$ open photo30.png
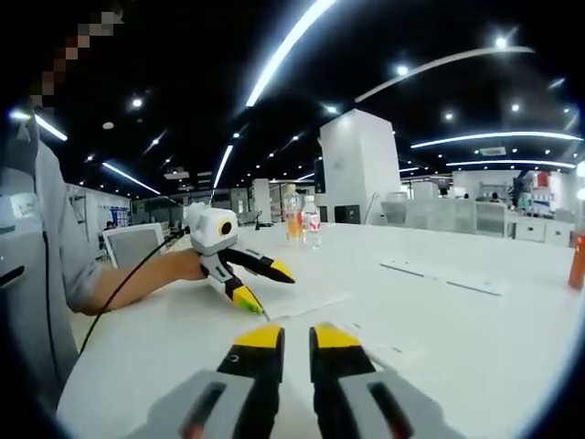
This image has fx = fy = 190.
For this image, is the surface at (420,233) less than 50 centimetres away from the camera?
no
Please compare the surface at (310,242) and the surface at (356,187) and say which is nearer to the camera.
the surface at (310,242)
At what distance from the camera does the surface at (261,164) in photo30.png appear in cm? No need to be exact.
536 centimetres
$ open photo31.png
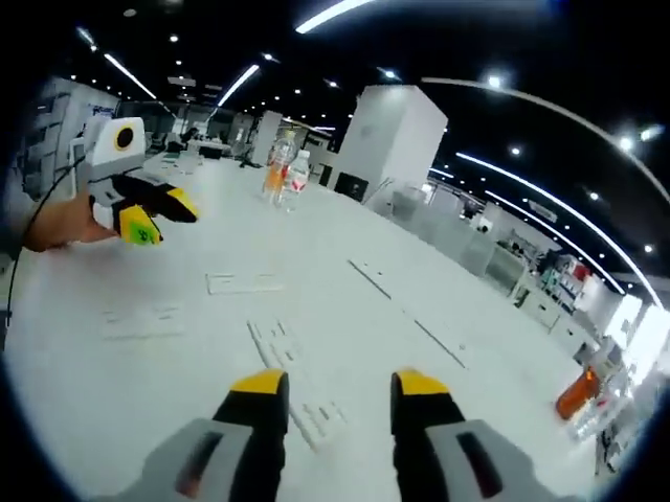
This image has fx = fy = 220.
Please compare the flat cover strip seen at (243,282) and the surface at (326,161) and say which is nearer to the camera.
the flat cover strip seen at (243,282)
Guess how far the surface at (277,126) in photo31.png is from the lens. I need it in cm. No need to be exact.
488 centimetres
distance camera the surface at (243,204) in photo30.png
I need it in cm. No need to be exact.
602 centimetres
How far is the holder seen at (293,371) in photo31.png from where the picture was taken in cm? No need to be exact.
17 centimetres
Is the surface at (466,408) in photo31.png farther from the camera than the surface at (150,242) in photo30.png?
no
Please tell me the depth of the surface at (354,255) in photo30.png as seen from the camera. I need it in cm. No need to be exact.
52 centimetres
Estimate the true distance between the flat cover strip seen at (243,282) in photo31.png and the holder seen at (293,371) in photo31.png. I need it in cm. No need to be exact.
13 centimetres
